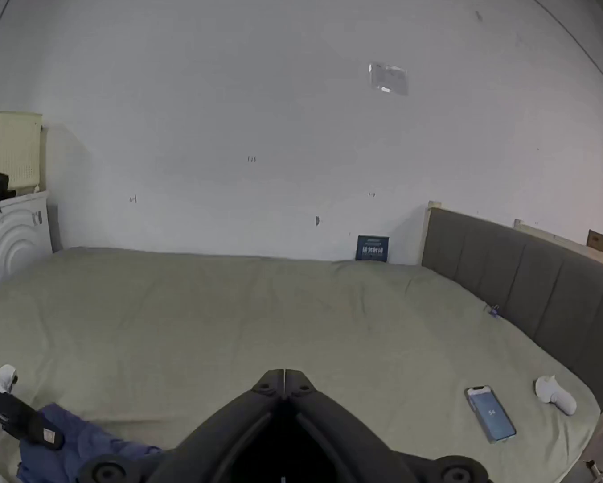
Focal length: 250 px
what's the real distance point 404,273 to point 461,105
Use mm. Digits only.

1078

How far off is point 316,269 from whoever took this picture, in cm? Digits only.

107.5

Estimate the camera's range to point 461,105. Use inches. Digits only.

46.8

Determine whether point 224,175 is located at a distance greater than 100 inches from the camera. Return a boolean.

false

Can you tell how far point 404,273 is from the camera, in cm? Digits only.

107.0

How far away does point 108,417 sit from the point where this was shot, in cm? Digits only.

26.1

